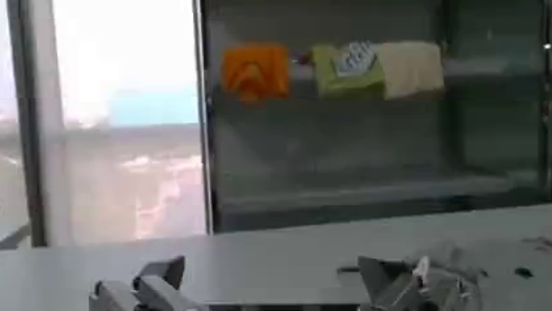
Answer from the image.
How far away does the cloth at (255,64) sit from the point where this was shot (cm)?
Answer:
116.3
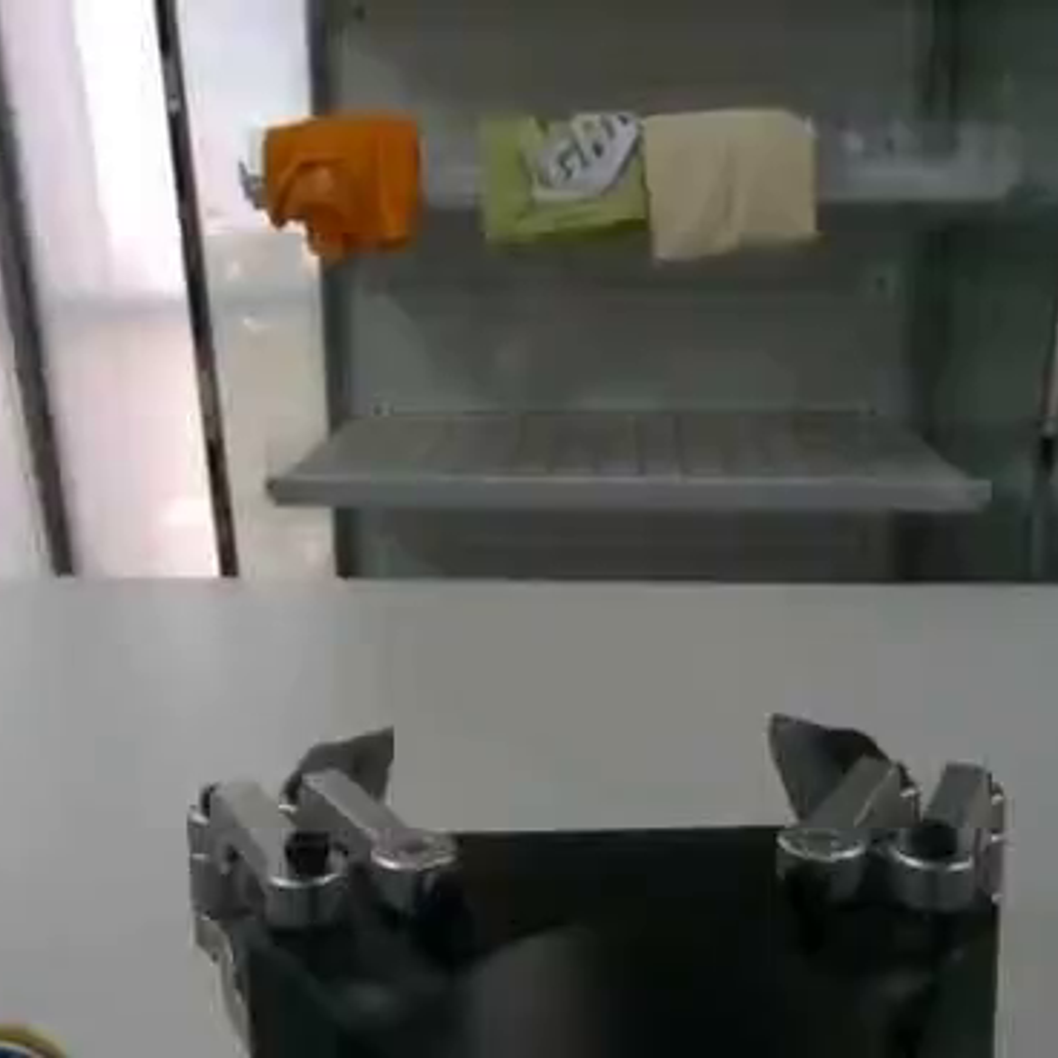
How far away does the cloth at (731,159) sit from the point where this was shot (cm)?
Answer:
106.3
